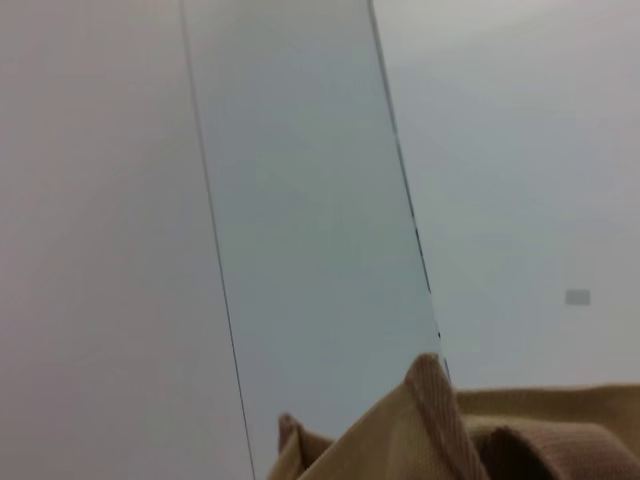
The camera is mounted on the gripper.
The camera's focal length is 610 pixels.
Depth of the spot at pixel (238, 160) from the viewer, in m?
Its depth is about 0.636 m.
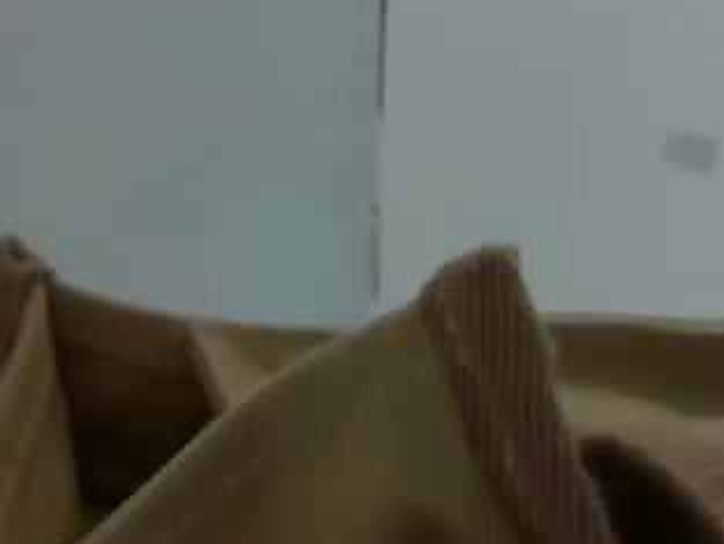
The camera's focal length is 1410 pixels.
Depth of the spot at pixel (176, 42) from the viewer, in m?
Its depth is about 0.730 m.
